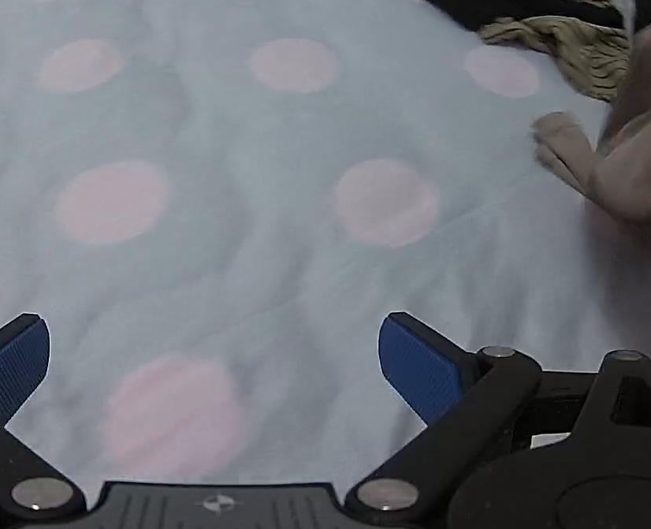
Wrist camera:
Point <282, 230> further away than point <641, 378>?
Yes

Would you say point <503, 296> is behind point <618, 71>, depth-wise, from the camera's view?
No

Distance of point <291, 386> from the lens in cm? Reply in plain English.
The camera is separated from point <291, 386> by 29.5 cm.

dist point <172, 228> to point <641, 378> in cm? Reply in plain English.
The straight-line distance between point <172, 228> and point <641, 378> is 29.1 cm.

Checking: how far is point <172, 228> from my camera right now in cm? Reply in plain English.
The depth of point <172, 228> is 33.9 cm.

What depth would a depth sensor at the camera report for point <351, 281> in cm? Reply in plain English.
Point <351, 281> has a depth from the camera of 33.4 cm.

